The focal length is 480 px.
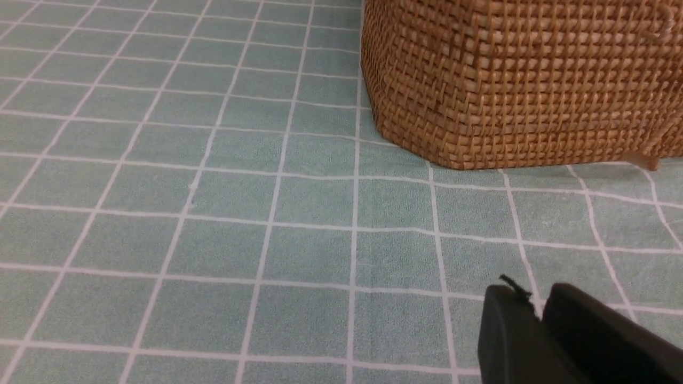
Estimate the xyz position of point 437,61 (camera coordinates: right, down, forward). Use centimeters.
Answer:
(5.3, -7.8, 27.4)

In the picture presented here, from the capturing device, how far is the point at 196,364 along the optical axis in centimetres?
21.1

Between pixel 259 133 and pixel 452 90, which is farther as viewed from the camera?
pixel 259 133

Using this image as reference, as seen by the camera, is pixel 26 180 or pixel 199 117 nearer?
pixel 26 180

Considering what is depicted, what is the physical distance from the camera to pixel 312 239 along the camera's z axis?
26.5 centimetres

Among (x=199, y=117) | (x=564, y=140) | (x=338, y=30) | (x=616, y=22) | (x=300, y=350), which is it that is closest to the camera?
(x=300, y=350)

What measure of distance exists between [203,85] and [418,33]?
17.0 centimetres

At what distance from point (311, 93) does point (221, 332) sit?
20.2cm

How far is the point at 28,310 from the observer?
0.22 m

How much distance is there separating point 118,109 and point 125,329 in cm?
17.3

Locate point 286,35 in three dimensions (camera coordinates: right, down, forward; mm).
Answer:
(-51, -142, 423)

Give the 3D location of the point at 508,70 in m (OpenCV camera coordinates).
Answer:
(0.090, -0.070, 0.264)

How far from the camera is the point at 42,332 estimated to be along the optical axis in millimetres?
215

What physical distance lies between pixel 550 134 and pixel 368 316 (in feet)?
0.54

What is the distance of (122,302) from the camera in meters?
0.23

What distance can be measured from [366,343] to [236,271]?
0.07 m

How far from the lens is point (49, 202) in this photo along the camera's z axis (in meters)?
0.27

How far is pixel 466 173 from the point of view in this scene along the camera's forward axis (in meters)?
0.31

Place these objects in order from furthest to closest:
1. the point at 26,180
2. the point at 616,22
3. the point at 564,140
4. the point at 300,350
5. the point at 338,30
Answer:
the point at 338,30 → the point at 564,140 → the point at 26,180 → the point at 616,22 → the point at 300,350

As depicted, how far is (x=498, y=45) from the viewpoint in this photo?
0.834 ft

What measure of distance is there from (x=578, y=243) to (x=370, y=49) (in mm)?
186

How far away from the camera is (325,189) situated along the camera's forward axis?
0.960 ft

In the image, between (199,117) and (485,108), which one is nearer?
(485,108)
